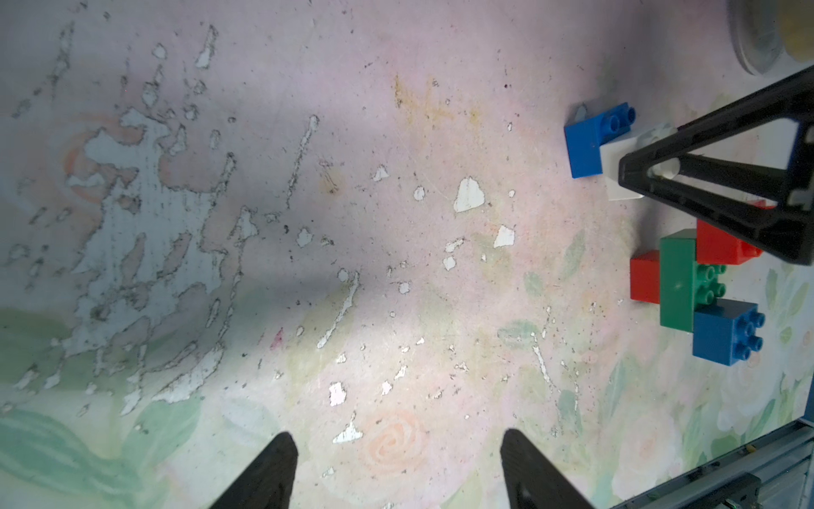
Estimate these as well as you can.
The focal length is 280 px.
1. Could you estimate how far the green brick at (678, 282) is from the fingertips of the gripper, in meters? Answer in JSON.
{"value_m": 0.224}
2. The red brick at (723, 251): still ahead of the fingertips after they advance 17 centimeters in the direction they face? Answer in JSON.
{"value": false}
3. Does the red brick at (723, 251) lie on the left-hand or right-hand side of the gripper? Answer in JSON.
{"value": "right"}
